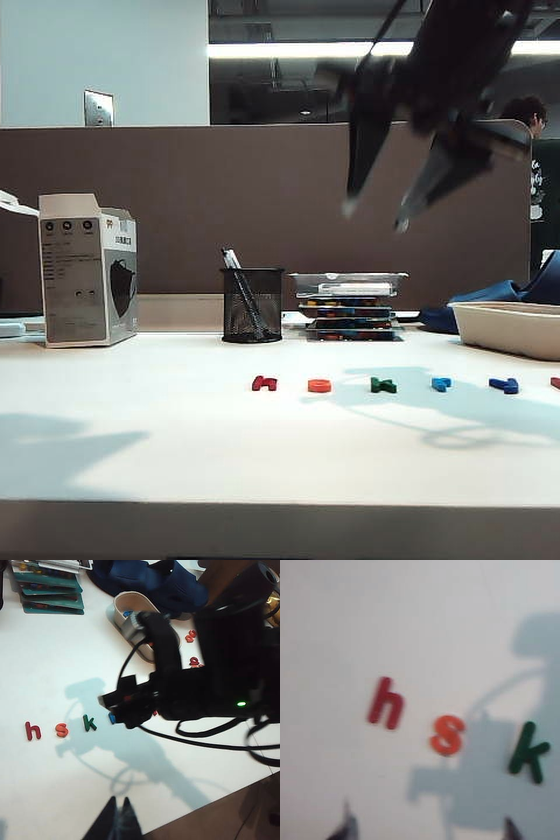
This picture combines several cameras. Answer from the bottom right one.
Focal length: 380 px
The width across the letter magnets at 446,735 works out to 1.7 centimetres.
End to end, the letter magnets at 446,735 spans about 2.6 centimetres.
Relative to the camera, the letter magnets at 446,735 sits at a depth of 24.1 centimetres.
